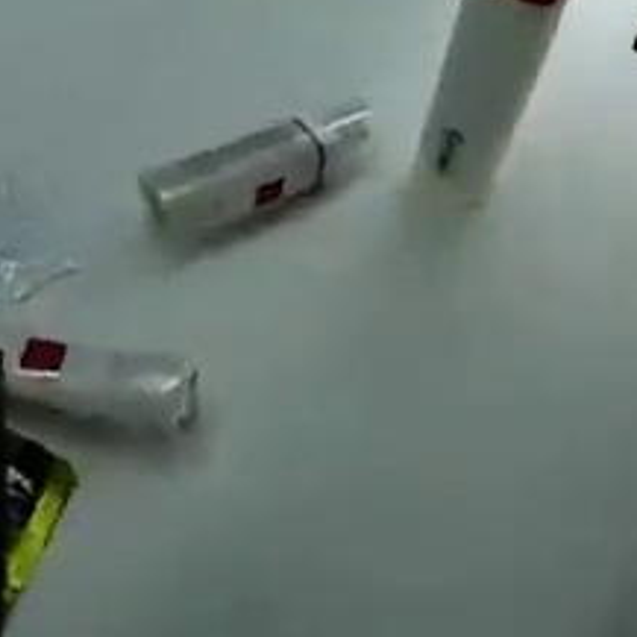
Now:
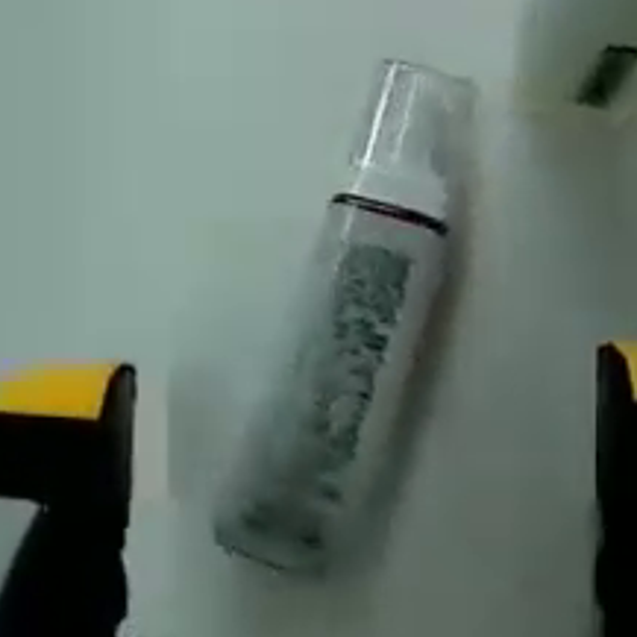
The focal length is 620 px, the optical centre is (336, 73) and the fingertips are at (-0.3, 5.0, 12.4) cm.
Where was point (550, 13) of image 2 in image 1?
[435, 109]
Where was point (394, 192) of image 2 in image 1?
[317, 131]
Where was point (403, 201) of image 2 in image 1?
[318, 135]
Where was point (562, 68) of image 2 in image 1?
[431, 141]
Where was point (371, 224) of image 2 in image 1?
[300, 137]
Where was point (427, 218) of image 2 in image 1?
[321, 148]
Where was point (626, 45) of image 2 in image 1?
[455, 130]
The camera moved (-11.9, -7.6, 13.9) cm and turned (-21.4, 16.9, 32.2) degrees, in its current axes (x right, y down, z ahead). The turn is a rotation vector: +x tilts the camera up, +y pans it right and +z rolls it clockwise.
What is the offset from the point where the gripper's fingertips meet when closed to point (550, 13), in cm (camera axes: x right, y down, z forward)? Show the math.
In image 1: (435, 109)
Lens distortion: small
Without the rotation = (435, 109) rotated by (21.4, -16.9, -32.2) degrees = (196, -128)
Disparity in x = 196 − 550 = -354 px
Pixels from centre = 196 − 336 = -140 px
Depth = (focal length × move right − pixels from centre × move ahead) / disparity = (620 × (-11.9) − (-140) × 13.9) / (-354) = (-7378 − (-1946)) / (-354) = -5432 / (-354) = 15.3 cm
Right of the camera ≈ 5.5 cm
Down from the camera ≈ -1.6 cm
Offset = (right, down, depth) − fingertips = (5.5, -1.6, 15.3) − (-0.3, 5.0, 12.4) = (5.8, -6.6, 2.9) cm
Between the fingers? no
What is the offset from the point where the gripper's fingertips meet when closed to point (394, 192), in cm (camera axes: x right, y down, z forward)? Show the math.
In image 1: (317, 131)
Lens distortion: small
Without the rotation = (317, 131) rotated by (21.4, -16.9, -32.2) degrees = (101, -41)
Disparity in x = 101 − 394 = -293 px
Pixels from centre = 101 − 336 = -235 px
Depth = (focal length × move right − pixels from centre × move ahead) / disparity = (620 × (-11.9) − (-235) × 13.9) / (-293) = (-7378 − (-3266.5)) / (-293) = -4111.5 / (-293) = 14.0 cm
Right of the camera = (x − centre x) × depth / focal length = (394 − 336) × 14.0 / 620 = 1.3 cm
Down from the camera = (y − centre y) × depth / focal length = (192 − 73) × 14.0 / 620 = 2.7 cm
Offset = (right, down, depth) − fingertips = (1.3, 2.7, 14.0) − (-0.3, 5.0, 12.4) = (1.6, -2.3, 1.6) cm
Between the fingers? no
